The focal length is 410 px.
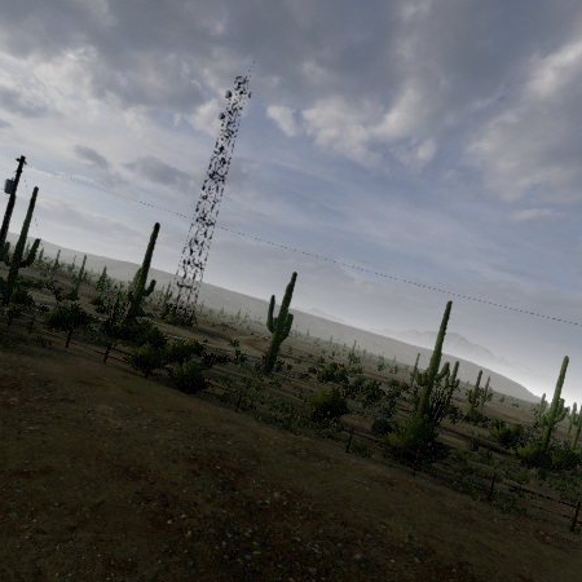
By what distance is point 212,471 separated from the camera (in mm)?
9753

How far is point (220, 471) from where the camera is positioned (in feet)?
32.4

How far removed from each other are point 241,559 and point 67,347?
60.4 ft

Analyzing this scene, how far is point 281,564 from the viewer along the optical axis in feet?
22.0

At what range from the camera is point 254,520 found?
25.8ft

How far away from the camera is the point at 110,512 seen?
6.58 metres

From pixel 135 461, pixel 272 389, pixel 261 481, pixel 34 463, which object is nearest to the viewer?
pixel 34 463

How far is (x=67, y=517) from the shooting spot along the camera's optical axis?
6.02 metres

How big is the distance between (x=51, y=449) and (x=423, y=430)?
63.8ft

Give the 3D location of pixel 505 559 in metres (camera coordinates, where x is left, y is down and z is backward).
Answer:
(-4.98, 6.38, -9.90)

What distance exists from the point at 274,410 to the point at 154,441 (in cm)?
1091

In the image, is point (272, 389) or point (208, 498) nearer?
point (208, 498)

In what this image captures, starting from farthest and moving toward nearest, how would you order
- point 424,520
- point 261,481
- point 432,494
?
point 432,494
point 424,520
point 261,481

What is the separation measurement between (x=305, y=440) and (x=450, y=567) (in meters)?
8.31

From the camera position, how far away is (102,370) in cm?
1816

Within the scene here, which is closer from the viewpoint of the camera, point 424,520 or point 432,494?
point 424,520

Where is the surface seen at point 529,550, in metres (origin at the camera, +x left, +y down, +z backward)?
(-6.20, 6.89, -11.14)

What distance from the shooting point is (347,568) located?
7161 mm

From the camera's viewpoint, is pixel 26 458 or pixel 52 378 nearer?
pixel 26 458

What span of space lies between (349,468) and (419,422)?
10.3 m

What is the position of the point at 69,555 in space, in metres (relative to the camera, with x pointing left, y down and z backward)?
(3.05, 3.66, -5.19)

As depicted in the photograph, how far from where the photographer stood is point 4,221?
20.3 m

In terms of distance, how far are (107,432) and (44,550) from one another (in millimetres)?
5157
